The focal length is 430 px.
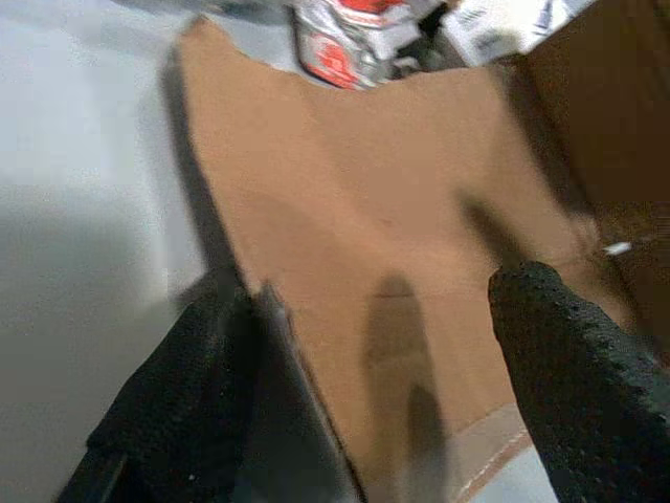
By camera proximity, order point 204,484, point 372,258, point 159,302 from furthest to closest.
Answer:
1. point 372,258
2. point 159,302
3. point 204,484

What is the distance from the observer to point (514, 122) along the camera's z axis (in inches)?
7.35

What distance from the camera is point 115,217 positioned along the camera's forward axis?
0.320 feet

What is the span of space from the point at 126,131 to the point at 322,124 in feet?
0.194

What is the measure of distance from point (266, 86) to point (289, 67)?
4.3 cm

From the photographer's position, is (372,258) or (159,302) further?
(372,258)

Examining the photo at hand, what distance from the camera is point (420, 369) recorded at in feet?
0.346

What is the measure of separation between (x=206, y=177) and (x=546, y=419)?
0.288ft

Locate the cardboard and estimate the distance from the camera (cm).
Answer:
(367, 230), 12.8 cm

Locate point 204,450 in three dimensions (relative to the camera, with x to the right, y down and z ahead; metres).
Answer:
(-0.021, 0.031, 0.067)

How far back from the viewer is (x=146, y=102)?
4.45 inches

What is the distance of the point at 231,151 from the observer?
108 millimetres

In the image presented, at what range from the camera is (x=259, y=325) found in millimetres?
89

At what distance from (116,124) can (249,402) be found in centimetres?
7.7

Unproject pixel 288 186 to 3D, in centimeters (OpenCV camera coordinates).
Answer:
(-1.3, -1.8, 11.4)

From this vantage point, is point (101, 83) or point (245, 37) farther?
point (245, 37)

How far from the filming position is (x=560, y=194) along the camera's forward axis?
7.34 inches

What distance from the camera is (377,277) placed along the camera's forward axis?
11.8cm
